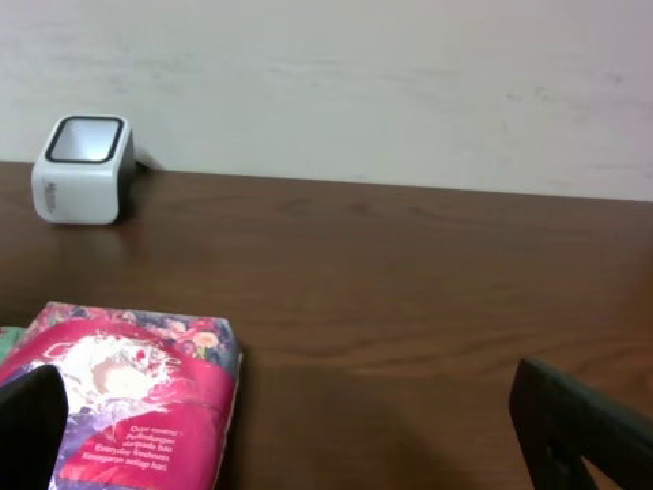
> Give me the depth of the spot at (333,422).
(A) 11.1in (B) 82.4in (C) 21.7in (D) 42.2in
A
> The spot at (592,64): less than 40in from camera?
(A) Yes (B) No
A
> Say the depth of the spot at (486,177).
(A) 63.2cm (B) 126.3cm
A
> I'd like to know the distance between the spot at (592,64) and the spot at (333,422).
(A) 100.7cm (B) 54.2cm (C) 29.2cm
B
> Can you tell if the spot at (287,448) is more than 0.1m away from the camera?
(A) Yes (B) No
A
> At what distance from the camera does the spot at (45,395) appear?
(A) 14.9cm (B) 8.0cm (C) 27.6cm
B
